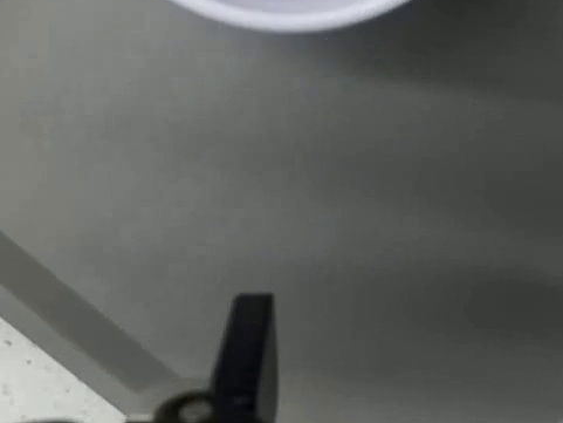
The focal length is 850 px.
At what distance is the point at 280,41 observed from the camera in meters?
0.291

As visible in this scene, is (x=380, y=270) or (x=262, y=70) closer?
(x=262, y=70)

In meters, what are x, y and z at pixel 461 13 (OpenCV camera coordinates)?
(0.060, -0.065, 0.280)

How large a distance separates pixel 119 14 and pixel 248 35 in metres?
0.044

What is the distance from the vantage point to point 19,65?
0.306 meters

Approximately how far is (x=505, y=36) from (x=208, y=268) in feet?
0.454

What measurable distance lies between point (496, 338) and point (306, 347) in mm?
75

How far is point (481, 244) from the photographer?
0.311 metres

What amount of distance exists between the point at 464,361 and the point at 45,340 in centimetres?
16.3

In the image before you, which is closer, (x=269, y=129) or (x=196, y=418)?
(x=196, y=418)

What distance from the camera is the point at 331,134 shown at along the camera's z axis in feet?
0.990

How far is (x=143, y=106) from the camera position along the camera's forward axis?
1.006ft

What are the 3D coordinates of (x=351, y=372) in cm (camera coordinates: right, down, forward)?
(2.8, 6.4, 34.0)

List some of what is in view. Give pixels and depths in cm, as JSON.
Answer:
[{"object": "flat grey tray", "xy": [406, 190], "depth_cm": 30.7}]

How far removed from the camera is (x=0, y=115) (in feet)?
1.031

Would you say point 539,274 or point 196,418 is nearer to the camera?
point 196,418

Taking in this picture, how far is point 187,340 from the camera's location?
13.50 inches

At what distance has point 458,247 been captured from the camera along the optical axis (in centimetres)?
31.3
